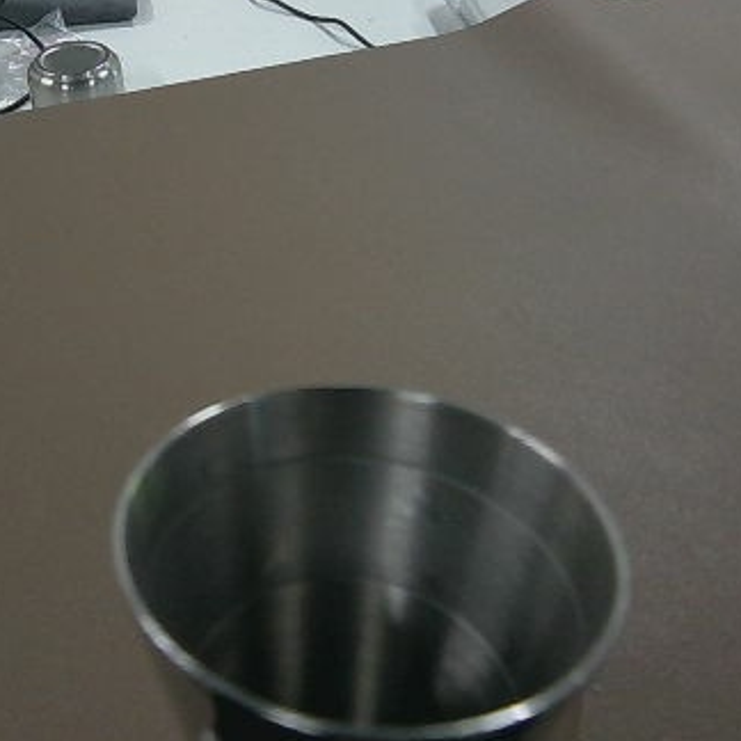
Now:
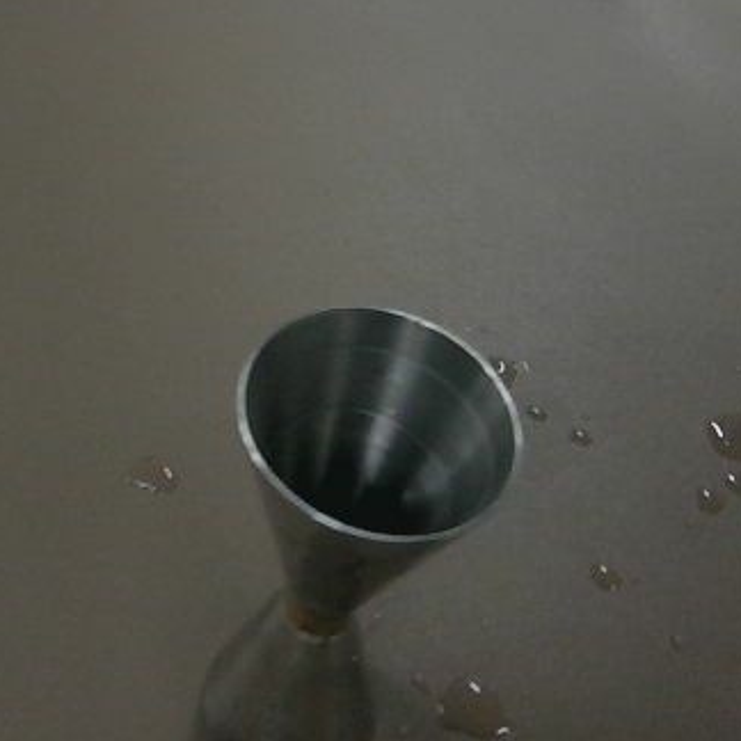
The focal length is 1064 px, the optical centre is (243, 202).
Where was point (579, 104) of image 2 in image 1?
[648, 278]
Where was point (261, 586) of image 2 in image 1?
out of view
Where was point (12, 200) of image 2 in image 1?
out of view
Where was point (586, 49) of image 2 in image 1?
[650, 204]
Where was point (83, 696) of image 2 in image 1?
out of view
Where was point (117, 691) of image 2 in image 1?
out of view
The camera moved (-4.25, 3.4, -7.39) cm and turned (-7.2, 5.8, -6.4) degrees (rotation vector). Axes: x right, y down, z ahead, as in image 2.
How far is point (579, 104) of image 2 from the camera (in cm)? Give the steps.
Match in image 1: (648, 278)
Lens distortion: small
Corrected for the turn = (648, 278) rotated by (7.2, -5.8, 6.4) degrees = (525, 181)
Disparity in y = 181 − 104 = 77 px
Pixels from centre = 181 − 202 = -21 px
Depth = (focal length × move down − pixels from centre × move ahead) ÷ disparity = (1064 × 3.4 − (-21) × (-7.39)) ÷ 77 = (3617.6 − 155.19) ÷ 77 = 3462.41 ÷ 77 = 45.0 cm
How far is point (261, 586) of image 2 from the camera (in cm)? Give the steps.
Match in image 1: out of view, so can't triangulate
Estimated depth ≈ 27.3 cm
